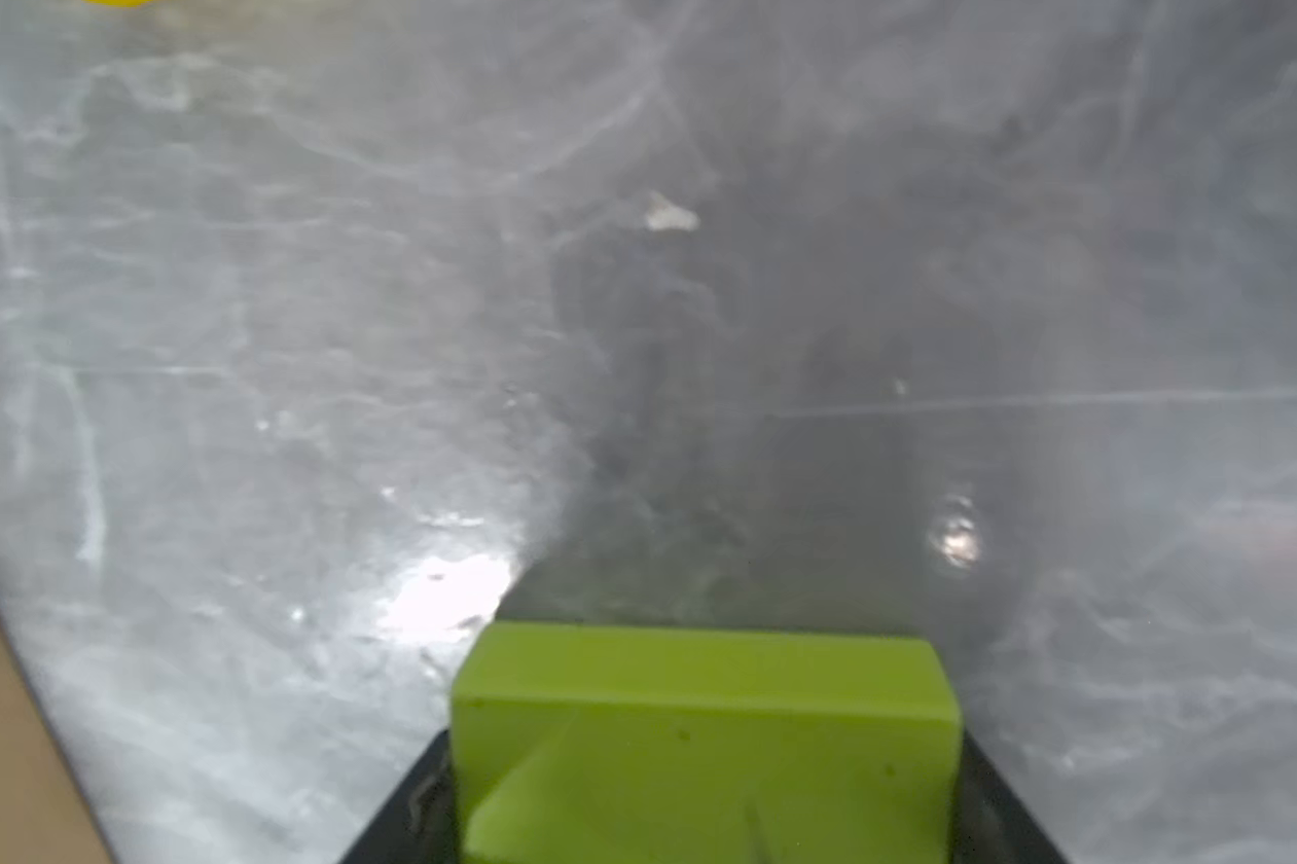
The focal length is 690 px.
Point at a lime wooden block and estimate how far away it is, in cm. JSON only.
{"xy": [693, 774], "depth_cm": 8.1}
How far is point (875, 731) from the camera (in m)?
0.08
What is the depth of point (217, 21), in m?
0.08
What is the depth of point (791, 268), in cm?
8.4
